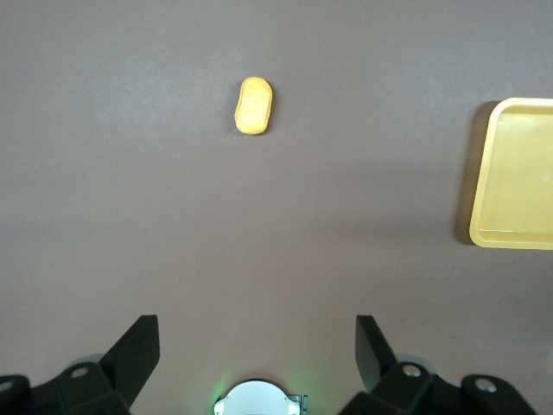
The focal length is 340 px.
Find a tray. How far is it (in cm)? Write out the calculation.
Position in the image: (519, 173)
Edge pixels: (511, 98), (511, 247)
Apparent size = 247 - 98 = 149 px
True size: about 26.4 cm
Distance = focal length * true size / apparent size = 340 * 26.4 / 149 = 60.2 cm
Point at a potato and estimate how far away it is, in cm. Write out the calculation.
Position in the image: (254, 105)
Edge pixels: (248, 134), (261, 78)
Apparent size = sqrt((261 - 248)^2 + (134 - 78)^2) = 57 px
True size: about 9.0 cm
Distance = focal length * true size / apparent size = 340 * 9.0 / 57 = 53.7 cm
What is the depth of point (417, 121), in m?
0.586
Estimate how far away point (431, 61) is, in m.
0.562
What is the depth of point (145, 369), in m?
0.136
